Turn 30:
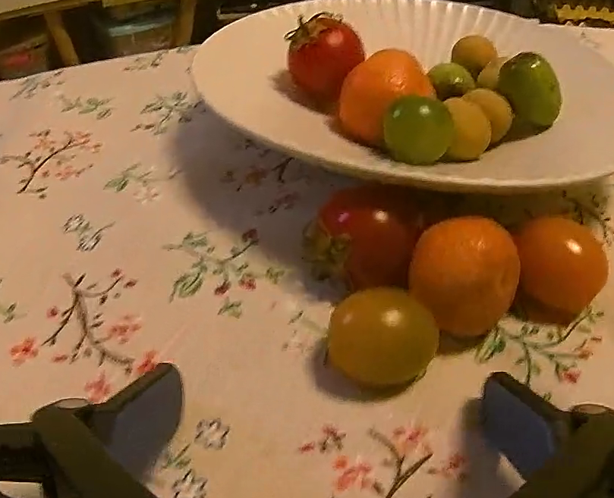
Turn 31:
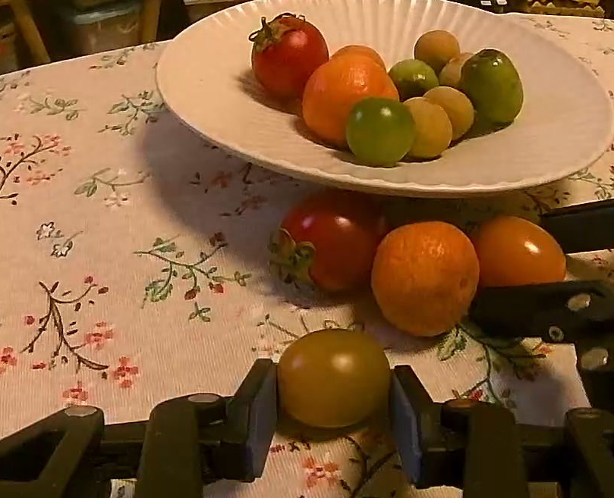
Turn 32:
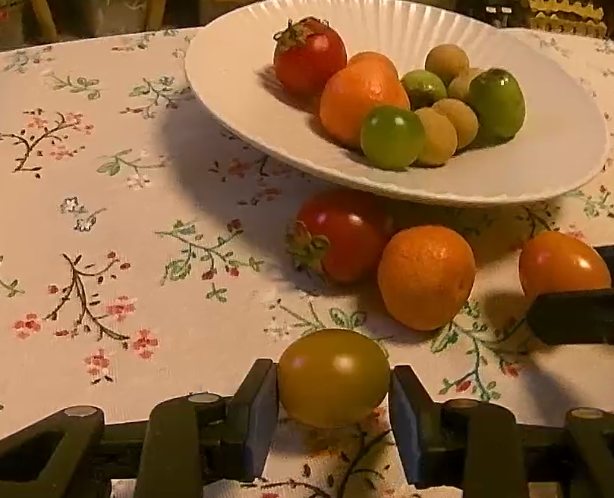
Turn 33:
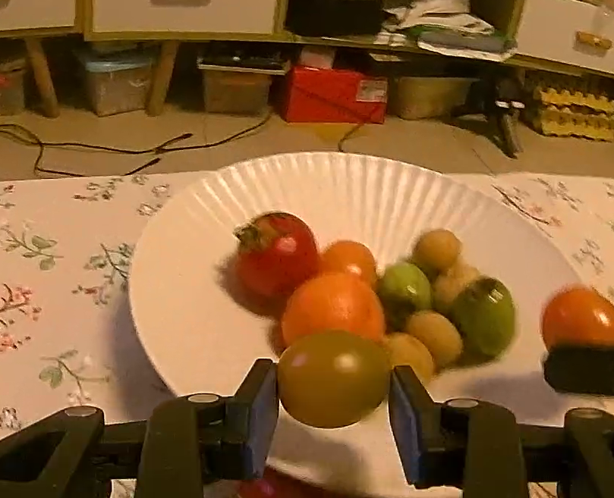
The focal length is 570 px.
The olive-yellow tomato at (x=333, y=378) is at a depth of 145 mm.
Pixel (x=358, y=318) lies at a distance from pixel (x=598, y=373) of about 96 mm.
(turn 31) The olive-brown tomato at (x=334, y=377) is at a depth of 143 mm.
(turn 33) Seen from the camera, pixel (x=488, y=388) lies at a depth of 225 mm.
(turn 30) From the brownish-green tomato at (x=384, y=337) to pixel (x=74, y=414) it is 82 mm.
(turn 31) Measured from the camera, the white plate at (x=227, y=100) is 245 mm away.
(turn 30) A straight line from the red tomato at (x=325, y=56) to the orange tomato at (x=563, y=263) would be 137 mm long.
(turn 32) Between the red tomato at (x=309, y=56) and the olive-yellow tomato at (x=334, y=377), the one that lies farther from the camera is the red tomato.
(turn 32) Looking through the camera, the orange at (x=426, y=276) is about 184 mm away.
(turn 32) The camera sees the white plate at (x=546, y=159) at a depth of 239 mm.
